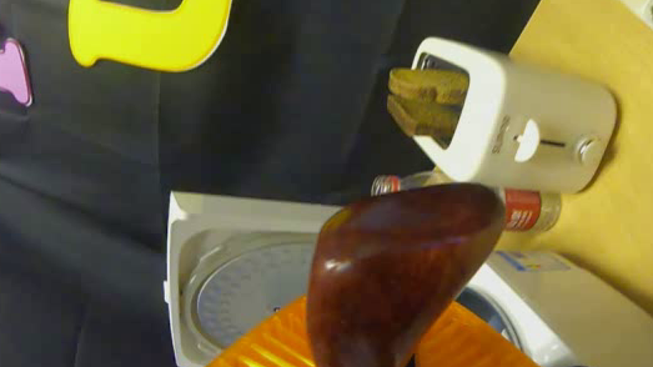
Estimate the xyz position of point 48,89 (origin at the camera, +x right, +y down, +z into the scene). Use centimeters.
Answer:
(-55.5, -17.5, 64.2)

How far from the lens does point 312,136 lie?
0.694m

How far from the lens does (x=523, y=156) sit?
1.001 feet

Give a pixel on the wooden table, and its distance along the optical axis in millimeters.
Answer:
(636,179), 305 millimeters

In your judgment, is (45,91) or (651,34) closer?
(651,34)

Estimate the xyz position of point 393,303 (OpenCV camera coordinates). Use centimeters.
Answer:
(1.2, 2.6, 7.2)

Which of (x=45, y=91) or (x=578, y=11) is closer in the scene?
(x=578, y=11)

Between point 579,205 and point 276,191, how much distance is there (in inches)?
21.43

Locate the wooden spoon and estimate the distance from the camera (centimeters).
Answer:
[398, 278], 6.9 centimeters

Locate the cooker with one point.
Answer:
(611,353)

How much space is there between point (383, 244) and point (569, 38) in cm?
48.7

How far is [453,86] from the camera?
0.347 m

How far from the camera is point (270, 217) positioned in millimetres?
311

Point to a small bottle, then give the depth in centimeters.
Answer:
(530, 206), 39.1 centimeters

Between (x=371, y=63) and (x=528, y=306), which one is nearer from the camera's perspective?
(x=528, y=306)

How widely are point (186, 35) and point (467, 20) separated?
0.428 metres

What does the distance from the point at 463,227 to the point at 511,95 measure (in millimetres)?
267

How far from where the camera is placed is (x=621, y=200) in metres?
0.323

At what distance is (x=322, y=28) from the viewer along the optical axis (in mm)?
551

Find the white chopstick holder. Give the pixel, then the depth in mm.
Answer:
(530, 122), 295 mm

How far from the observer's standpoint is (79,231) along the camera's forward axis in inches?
33.16

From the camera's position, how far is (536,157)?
1.036ft
